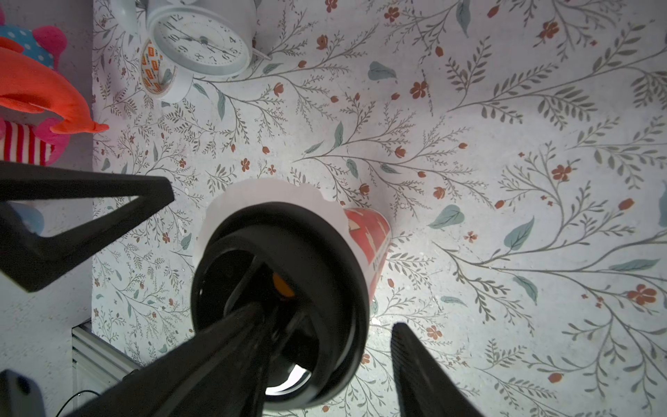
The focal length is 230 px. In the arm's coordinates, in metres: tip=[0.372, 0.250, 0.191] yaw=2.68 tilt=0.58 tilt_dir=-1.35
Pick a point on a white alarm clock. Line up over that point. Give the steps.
White alarm clock: at (202, 32)
Going straight down, the gripper lands at: (332, 337)
Gap right in the picture ≈ -0.194 m
Gap up in the picture ≈ 0.220 m
Picture right, in the arm's axes = (cos(yaw), sin(yaw)) = (cos(2.68), sin(2.68)) = (-0.895, 0.445)
Picture up, in the arm's axes = (-sin(yaw), cos(yaw)) = (-0.445, -0.895)
Move = gap right × picture right + gap up × picture up = -0.194 × (-0.895, 0.445) + 0.220 × (-0.445, -0.895) = (0.076, -0.283) m
New position = tip + move = (0.372, 0.250) + (0.076, -0.283) = (0.448, -0.033) m
Distance to move = √(0.076² + (-0.283)²) = 0.293 m
Already lined up (within 0.02 m)? 0.293 ≥ 0.02, so no
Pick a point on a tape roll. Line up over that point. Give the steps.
Tape roll: at (165, 91)
Going straight down, the gripper lands at: (332, 337)
Gap right in the picture ≈ -0.330 m
Gap up in the picture ≈ 0.199 m
Picture right, in the arm's axes = (cos(yaw), sin(yaw)) = (cos(2.68), sin(2.68)) = (-0.895, 0.445)
Picture up, in the arm's axes = (-sin(yaw), cos(yaw)) = (-0.445, -0.895)
Move = gap right × picture right + gap up × picture up = -0.330 × (-0.895, 0.445) + 0.199 × (-0.445, -0.895) = (0.207, -0.325) m
New position = tip + move = (0.372, 0.250) + (0.207, -0.325) = (0.579, -0.075) m
Distance to move = √(0.207² + (-0.325)²) = 0.385 m
Already lined up (within 0.02 m)? 0.385 ≥ 0.02, so no
